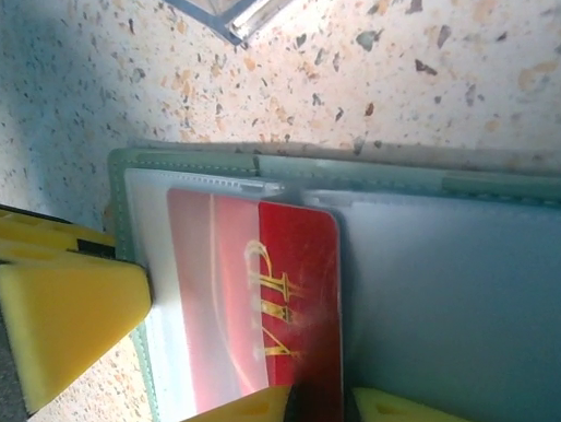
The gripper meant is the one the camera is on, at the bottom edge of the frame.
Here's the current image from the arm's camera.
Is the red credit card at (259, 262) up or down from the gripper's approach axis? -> Up.
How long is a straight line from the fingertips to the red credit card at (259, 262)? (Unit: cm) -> 3.4 cm.
